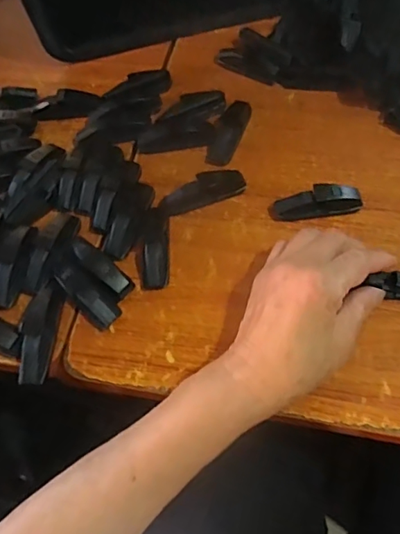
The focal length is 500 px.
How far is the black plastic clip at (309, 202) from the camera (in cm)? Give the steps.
Endpoints: (268, 209), (361, 196)
Physical size ≈ 8.0 cm
Apparent size = √((361 − 268)² + (209 − 196)²) = 94 px
Distance = focal length × physical size / apparent size = 500 × 8.0 / 94 = 42.6 cm
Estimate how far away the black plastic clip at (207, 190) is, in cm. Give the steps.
Endpoints: (157, 206), (244, 177)
Physical size ≈ 7.9 cm
Apparent size = √((244 − 157)² + (206 − 177)²) = 92 px
Distance = focal length × physical size / apparent size = 500 × 7.9 / 92 = 42.9 cm
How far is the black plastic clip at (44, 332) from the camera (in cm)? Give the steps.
Endpoints: (50, 280), (26, 384)
Physical size ≈ 8.1 cm
Apparent size = √((50 − 26)² + (384 − 280)²) = 107 px
Distance = focal length × physical size / apparent size = 500 × 8.1 / 107 = 37.9 cm
